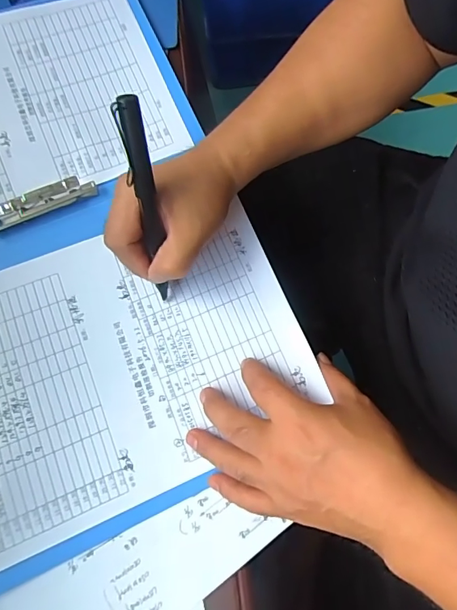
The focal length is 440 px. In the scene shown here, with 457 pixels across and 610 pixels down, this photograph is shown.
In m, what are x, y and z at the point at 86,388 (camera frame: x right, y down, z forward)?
(-0.110, 0.064, 0.355)

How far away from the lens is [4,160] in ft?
1.311

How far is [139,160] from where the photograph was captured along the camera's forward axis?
282mm

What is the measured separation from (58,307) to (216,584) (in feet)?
0.777

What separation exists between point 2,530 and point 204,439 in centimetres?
15.3

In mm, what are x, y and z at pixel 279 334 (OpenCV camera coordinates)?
(42, 23, 357)

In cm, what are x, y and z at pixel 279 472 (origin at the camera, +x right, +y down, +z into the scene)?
(3.4, 10.6, 28.7)

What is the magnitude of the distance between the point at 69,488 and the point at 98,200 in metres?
0.234

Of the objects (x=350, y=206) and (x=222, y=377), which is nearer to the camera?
(x=222, y=377)

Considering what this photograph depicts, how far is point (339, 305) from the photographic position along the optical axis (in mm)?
435

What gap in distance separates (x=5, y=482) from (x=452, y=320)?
1.106ft

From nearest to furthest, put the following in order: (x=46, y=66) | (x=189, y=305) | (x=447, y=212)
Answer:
(x=447, y=212) < (x=189, y=305) < (x=46, y=66)

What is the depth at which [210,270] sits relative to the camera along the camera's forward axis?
14.70 inches

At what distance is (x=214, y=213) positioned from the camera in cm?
32.1

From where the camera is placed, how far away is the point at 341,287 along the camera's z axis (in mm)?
441

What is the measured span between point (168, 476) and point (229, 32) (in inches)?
39.37

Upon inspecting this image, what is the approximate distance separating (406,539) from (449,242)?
201mm

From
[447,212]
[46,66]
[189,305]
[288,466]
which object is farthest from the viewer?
[46,66]

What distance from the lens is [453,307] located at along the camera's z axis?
0.963ft

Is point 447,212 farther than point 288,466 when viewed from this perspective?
Yes

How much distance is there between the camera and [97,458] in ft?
1.123

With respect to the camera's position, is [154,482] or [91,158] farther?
[91,158]

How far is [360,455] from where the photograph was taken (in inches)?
10.50
